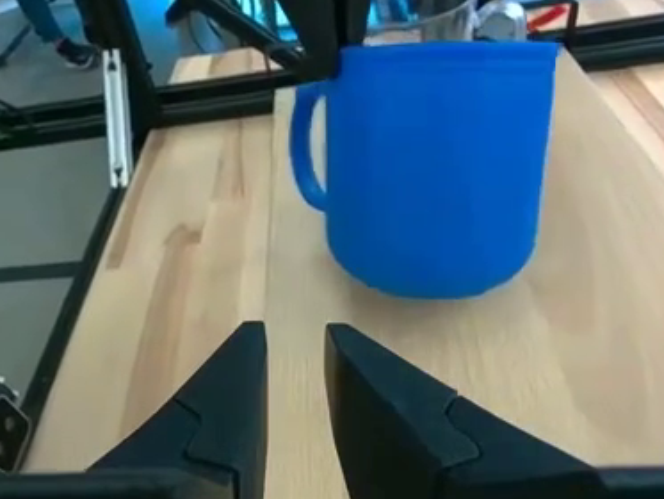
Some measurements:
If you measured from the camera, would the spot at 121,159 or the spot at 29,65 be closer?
the spot at 121,159

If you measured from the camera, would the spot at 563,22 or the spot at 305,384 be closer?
the spot at 305,384

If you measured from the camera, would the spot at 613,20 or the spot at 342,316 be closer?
the spot at 342,316

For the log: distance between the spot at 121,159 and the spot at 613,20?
22.8 inches

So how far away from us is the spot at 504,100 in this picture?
7.9 inches

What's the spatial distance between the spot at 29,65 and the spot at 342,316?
131.5 inches

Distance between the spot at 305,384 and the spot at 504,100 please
5.2 inches

